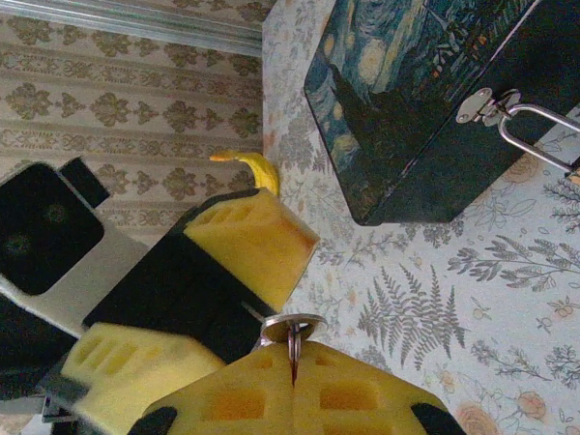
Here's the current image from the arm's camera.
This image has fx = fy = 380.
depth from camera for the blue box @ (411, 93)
around 0.231 m
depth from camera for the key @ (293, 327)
around 0.084 m
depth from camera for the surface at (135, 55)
around 0.759 m
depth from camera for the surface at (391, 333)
around 0.384 m
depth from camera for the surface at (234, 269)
around 0.165 m
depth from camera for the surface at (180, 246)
around 0.175 m
